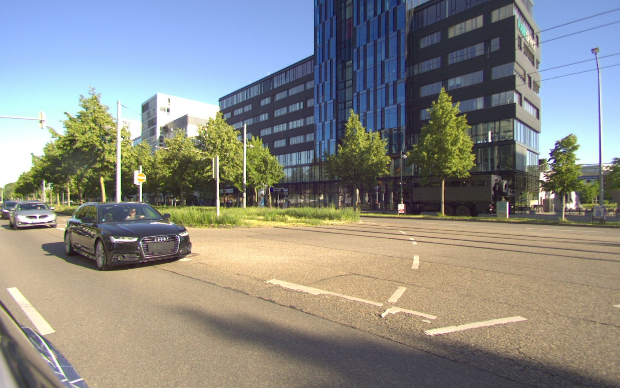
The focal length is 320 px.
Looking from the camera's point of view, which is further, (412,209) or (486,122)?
(486,122)

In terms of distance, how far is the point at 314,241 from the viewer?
36.7 feet

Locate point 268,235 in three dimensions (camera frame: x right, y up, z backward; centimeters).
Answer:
(-153, -171, -1344)

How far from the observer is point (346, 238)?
1157 centimetres

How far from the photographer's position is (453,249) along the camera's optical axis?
29.0 ft

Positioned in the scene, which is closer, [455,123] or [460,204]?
[455,123]

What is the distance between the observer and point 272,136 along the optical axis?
70.2m

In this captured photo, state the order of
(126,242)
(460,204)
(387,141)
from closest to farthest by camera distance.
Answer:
(126,242) → (460,204) → (387,141)

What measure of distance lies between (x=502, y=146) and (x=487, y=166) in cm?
282

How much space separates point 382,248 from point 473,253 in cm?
237

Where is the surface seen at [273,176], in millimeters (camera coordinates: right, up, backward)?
(-2856, 1410, -28955)

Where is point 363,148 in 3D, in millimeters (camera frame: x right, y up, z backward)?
(6362, 4704, -34960)

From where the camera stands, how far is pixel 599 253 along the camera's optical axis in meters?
7.97

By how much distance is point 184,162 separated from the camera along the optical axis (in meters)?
41.4

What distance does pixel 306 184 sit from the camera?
62.2 m

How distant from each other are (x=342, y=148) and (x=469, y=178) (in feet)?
42.9

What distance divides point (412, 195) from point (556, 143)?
13085 millimetres

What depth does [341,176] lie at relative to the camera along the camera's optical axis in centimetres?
3796

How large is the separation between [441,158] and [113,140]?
29.1 metres

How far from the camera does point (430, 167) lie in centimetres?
2935

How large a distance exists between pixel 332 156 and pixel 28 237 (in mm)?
27196

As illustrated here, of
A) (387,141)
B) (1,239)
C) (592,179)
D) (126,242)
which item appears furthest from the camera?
(387,141)

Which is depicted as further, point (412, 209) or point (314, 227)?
point (412, 209)
